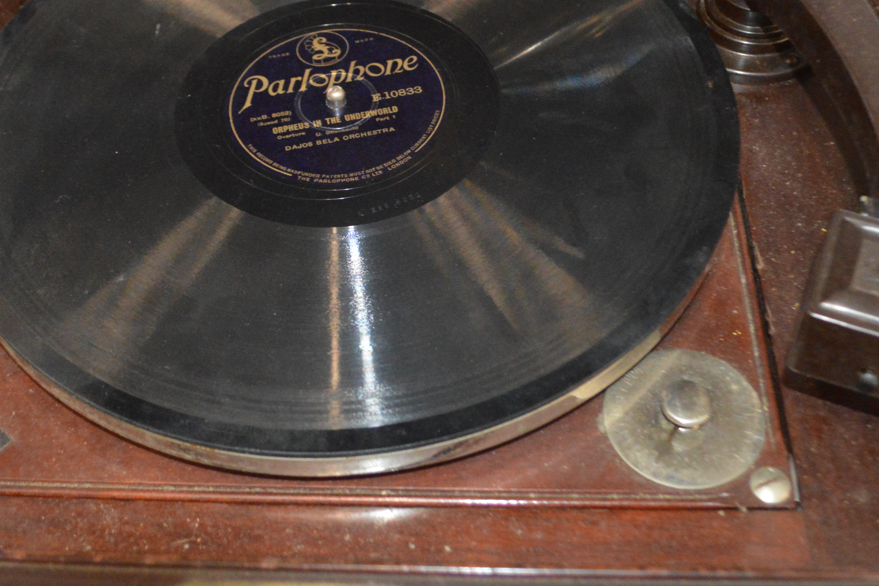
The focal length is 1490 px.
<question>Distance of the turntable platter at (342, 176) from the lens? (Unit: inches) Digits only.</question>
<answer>23</answer>
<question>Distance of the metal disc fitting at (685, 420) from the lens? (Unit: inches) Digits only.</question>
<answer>20</answer>
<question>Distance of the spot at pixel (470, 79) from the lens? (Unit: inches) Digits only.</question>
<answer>24</answer>
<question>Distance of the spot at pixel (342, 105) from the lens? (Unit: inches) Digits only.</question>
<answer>24</answer>
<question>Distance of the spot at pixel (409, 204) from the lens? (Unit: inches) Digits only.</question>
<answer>22</answer>
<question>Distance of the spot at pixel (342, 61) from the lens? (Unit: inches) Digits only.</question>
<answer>25</answer>
